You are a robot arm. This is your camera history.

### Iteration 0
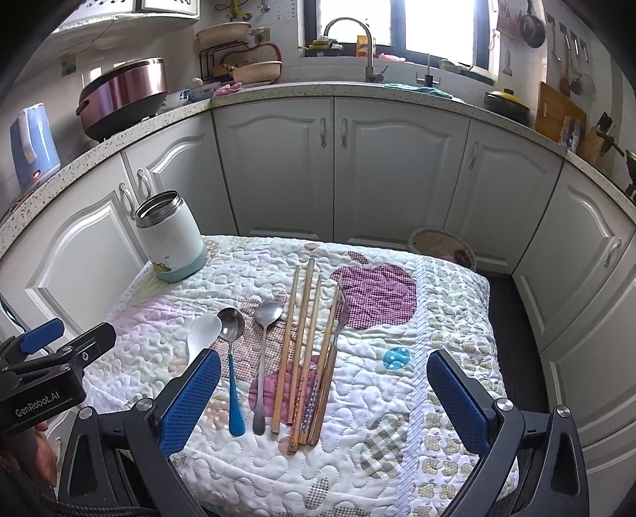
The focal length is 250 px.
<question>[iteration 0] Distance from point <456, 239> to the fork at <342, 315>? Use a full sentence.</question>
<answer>distance from the fork at <342, 315> to point <456, 239> is roughly 30.7 in</answer>
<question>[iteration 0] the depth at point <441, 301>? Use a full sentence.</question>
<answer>The camera is separated from point <441, 301> by 12.7 in.</answer>

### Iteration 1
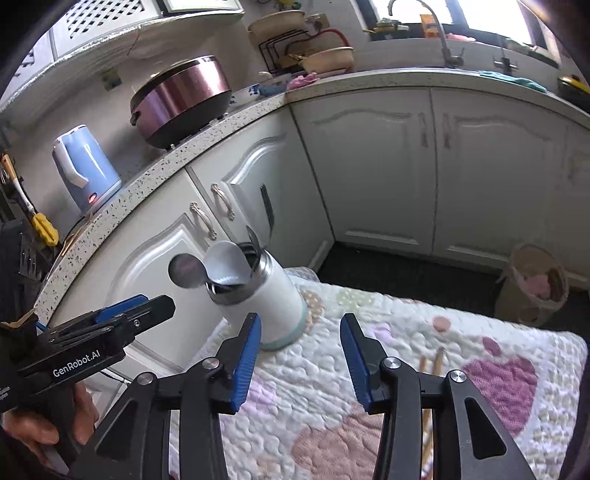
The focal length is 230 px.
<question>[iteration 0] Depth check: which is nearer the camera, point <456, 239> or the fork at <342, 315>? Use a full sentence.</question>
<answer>Depth-wise, of point <456, 239> and the fork at <342, 315>, the nearer is the fork at <342, 315>.</answer>

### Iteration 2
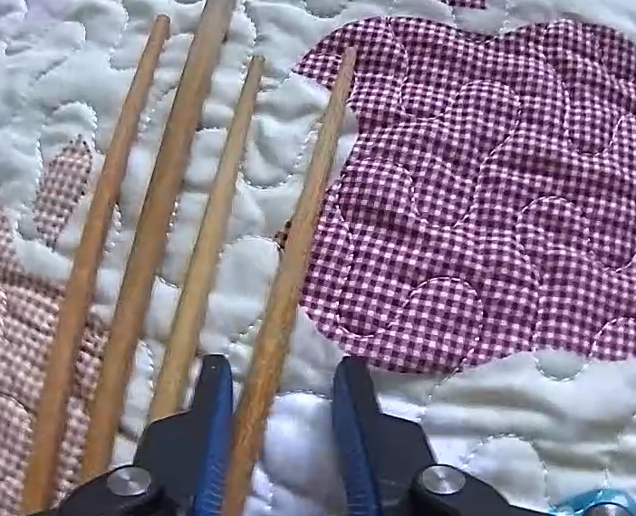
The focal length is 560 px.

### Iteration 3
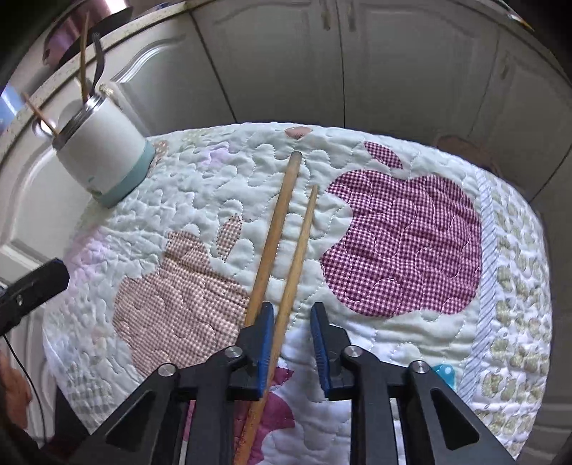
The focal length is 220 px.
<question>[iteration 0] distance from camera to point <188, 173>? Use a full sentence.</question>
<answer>Point <188, 173> is at a depth of 26.7 in.</answer>
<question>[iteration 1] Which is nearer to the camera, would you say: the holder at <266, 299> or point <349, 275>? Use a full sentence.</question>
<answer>Of the holder at <266, 299> and point <349, 275>, the shallower in depth is the holder at <266, 299>.</answer>
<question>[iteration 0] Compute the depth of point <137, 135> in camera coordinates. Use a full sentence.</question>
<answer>From the lens, point <137, 135> is about 15.8 in away.</answer>
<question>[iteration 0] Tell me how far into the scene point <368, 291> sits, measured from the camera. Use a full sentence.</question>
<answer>Point <368, 291> has a depth from the camera of 13.4 in.</answer>
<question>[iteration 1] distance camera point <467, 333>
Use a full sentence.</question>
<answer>The image puts point <467, 333> at a depth of 8.3 in.</answer>
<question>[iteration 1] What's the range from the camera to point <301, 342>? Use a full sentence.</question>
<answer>Looking through the camera, point <301, 342> is about 11.9 in away.</answer>
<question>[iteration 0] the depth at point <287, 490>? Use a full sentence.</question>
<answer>Along the camera's viewing axis, point <287, 490> is 6.6 in out.</answer>
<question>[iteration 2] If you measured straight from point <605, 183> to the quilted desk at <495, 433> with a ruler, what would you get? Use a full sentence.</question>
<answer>The distance of point <605, 183> from the quilted desk at <495, 433> is about 2.9 in.</answer>
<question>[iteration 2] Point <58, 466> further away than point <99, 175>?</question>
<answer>No.</answer>
